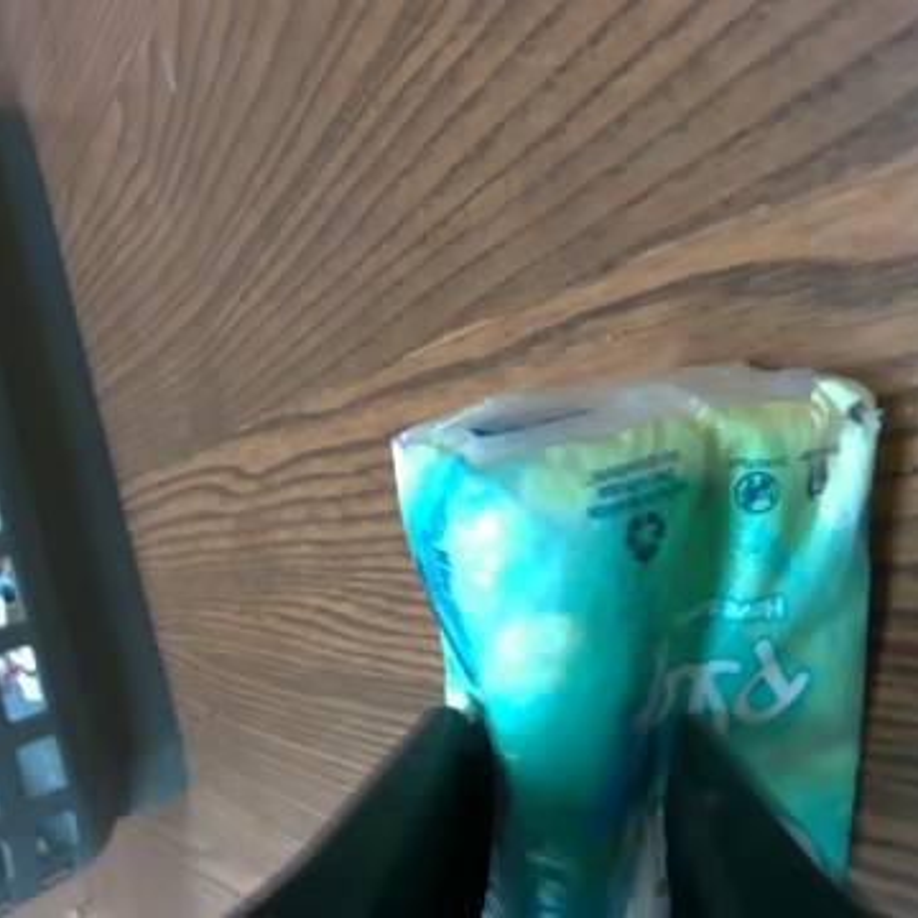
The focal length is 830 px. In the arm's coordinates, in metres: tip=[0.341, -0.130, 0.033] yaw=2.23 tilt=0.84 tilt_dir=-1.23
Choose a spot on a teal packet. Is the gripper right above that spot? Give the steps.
Teal packet: at (636, 513)
Going straight down, the gripper lands at: (560, 754)
Offset right in the image ~ 0.012 m
Offset up in the image ~ 0.031 m
Image right, in the arm's axes = (cos(yaw), sin(yaw)) = (cos(2.23), sin(2.23)) = (-0.612, 0.790)
Image up, in the arm's axes = (-sin(yaw), cos(yaw)) = (-0.790, -0.612)
Move = offset right * image right + offset up * image up = 0.012 * (-0.612, 0.790) + 0.031 * (-0.790, -0.612) = (-0.032, -0.009) m
Goal = tip + move = (0.341, -0.130) + (-0.032, -0.009) = (0.309, -0.139) m
Distance to move = sqrt((-0.032)**2 + (-0.009)**2) = 0.033 m
Lined up (within 0.02 m)? 0.033 >= 0.02, so no
